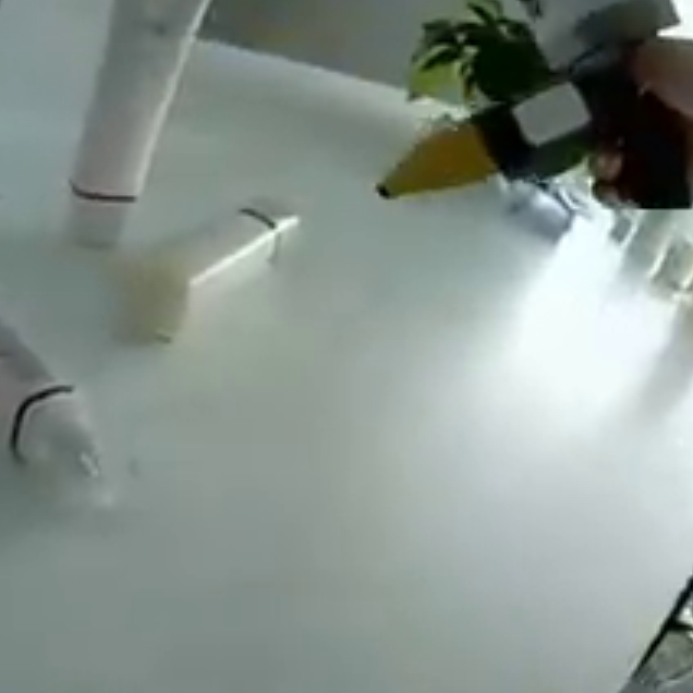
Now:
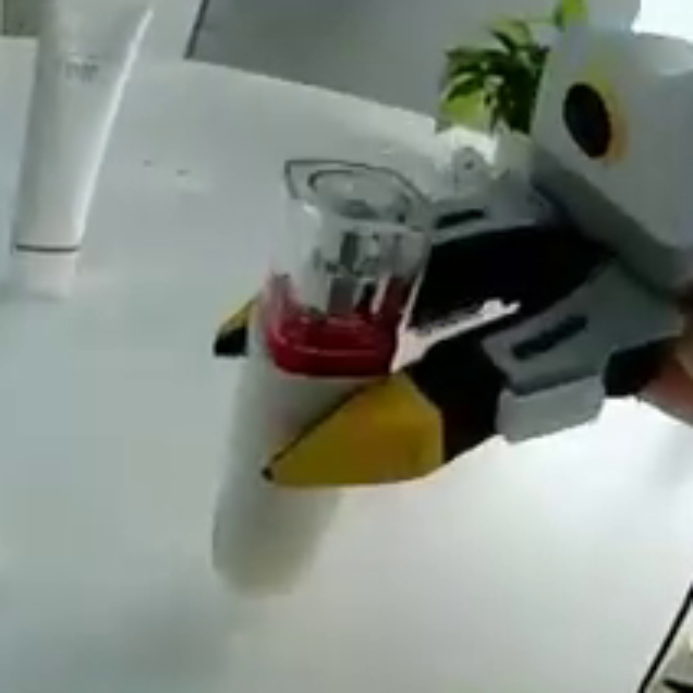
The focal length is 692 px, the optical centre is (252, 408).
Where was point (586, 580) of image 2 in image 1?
[619, 496]
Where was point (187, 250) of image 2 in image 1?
[222, 205]
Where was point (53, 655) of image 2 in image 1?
[204, 567]
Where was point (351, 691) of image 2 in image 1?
[460, 587]
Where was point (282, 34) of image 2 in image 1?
[238, 10]
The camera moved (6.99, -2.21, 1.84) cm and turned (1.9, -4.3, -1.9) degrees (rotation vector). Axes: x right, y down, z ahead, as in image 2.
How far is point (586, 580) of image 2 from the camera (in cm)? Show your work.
Match in image 1: (619, 496)
Lens distortion: too large to triangulate
Depth ≈ 35.8 cm
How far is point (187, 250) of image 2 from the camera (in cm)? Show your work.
Match in image 1: (222, 205)
Lens distortion: small
With the camera's turn undone = (222, 205) rotated by (-1.9, 4.3, 1.9) degrees = (280, 230)
Parallax in x = 280 - 187 = 93 px
Pixels from centre = 280 - 252 = 28 px
Depth = (focal length · move right - pixels from centre · move ahead) / parallax = (692 · 6.99 - 28 · 1.84) / 93 = (4837.08 - 51.52) / 93 = 4785.56 / 93 = 51.5 cm
